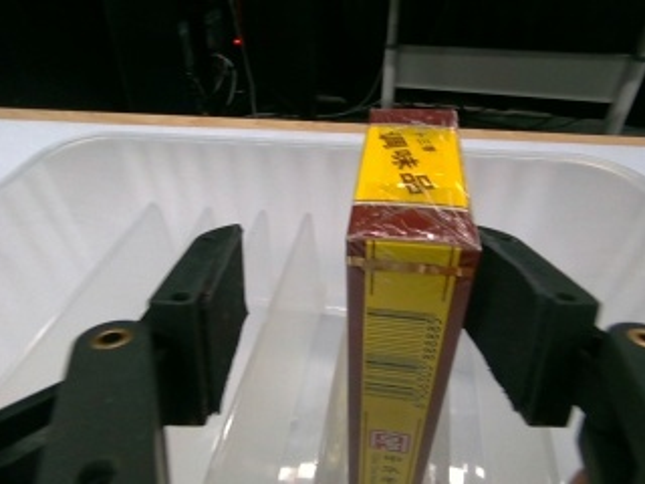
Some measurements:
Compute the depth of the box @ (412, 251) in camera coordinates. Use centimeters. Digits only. 7.9
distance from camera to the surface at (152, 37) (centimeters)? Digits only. 145.3
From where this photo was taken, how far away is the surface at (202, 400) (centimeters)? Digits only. 7.6
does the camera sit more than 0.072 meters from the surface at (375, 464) yep
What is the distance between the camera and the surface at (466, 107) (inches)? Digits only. 75.6
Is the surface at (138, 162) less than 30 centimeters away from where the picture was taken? yep
